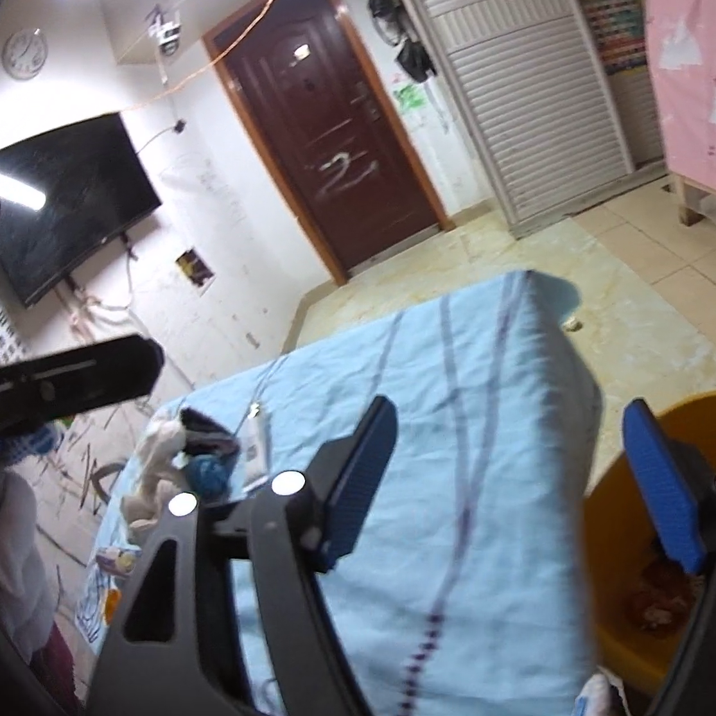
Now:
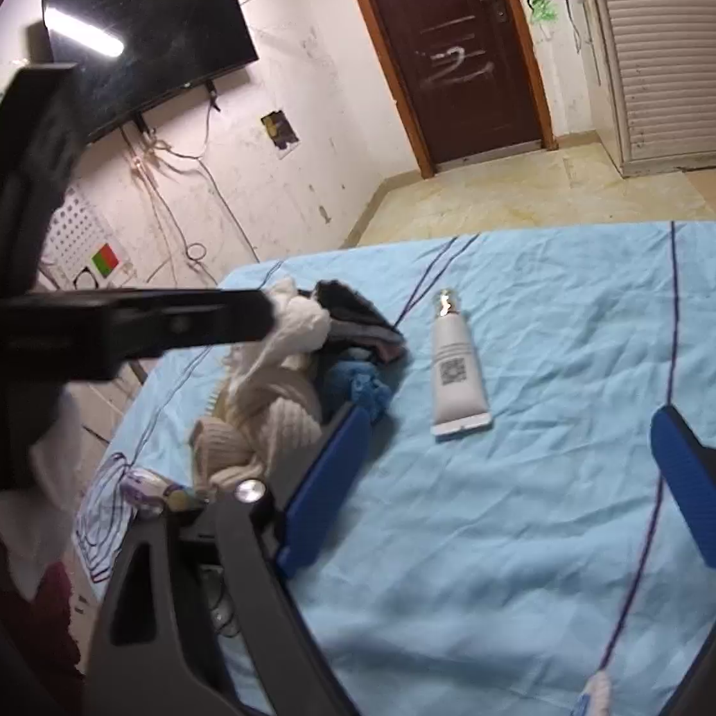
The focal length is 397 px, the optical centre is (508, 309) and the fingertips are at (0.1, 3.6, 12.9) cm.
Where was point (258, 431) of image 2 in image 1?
[154, 499]
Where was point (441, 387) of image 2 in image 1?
[246, 463]
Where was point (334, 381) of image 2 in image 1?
[191, 467]
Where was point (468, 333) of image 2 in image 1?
[265, 427]
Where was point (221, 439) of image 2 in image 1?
[134, 504]
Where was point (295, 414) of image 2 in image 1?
[169, 488]
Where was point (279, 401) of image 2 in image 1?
[161, 481]
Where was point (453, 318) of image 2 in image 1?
[256, 419]
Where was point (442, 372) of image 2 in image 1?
[247, 454]
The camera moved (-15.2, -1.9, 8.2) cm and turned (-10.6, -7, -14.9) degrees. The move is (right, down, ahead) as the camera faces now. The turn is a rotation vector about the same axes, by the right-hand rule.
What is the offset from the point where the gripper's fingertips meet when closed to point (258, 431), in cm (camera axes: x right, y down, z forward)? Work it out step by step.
In image 1: (154, 499)
Lens distortion: too large to triangulate
Estimated depth ≈ 14.2 cm
Right of the camera ≈ -11.0 cm
Down from the camera ≈ 5.4 cm
Offset = (right, down, depth) - fingertips = (-11.0, 5.4, 14.2) - (0.1, 3.6, 12.9) = (-11.1, 1.8, 1.3) cm
Between the fingers? no
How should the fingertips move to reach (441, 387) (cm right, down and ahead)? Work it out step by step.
In image 1: (246, 463)
Lens distortion: too large to triangulate
Estimated depth ≈ 18.8 cm
Right of the camera ≈ -3.3 cm
Down from the camera ≈ 3.8 cm
Offset = (right, down, depth) - fingertips = (-3.3, 3.8, 18.8) - (0.1, 3.6, 12.9) = (-3.4, 0.2, 5.9) cm
Between the fingers? no
